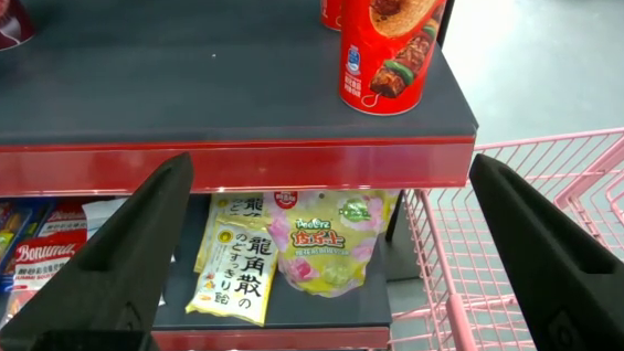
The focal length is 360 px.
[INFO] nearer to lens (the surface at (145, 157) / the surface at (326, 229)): the surface at (145, 157)
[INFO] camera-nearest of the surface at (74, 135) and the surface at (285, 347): the surface at (74, 135)
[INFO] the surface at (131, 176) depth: 275 millimeters
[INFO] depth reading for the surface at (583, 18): 2125 millimeters
